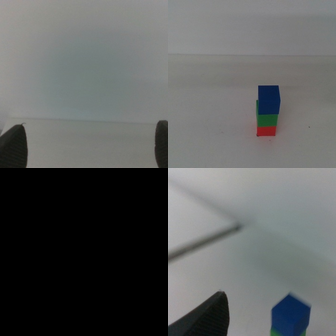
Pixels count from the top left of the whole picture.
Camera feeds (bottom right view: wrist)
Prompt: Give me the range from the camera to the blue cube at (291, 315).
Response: 33.9 cm

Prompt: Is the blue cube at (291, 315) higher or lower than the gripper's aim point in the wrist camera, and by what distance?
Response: 14.3 cm down

